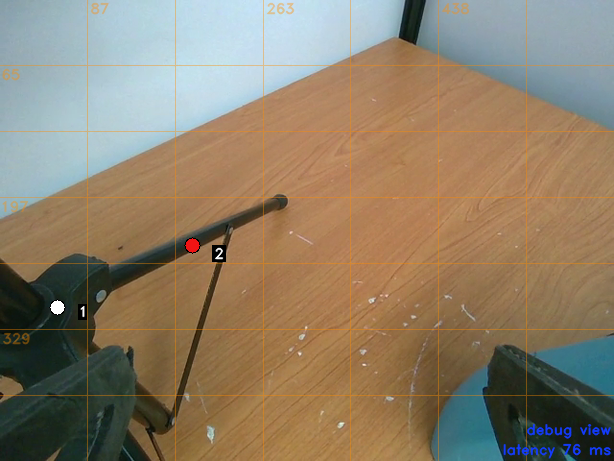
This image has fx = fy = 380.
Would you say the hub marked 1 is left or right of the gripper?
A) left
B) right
A)
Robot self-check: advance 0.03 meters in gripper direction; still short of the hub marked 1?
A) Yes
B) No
A)
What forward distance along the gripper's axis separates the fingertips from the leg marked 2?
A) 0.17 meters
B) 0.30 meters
A)
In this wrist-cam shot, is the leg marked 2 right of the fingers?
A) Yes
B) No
B)
